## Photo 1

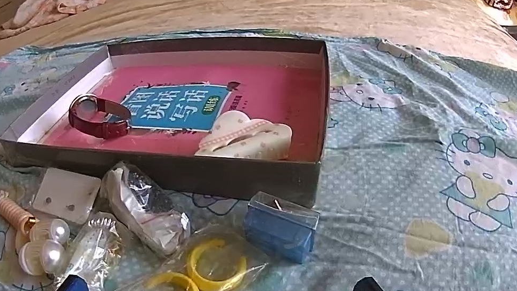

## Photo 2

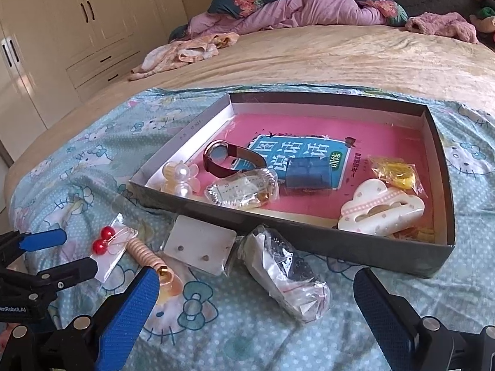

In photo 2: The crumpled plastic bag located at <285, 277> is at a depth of 6 inches.
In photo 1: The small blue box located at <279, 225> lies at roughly 7 inches from the camera.
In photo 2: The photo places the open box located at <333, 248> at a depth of 7 inches.
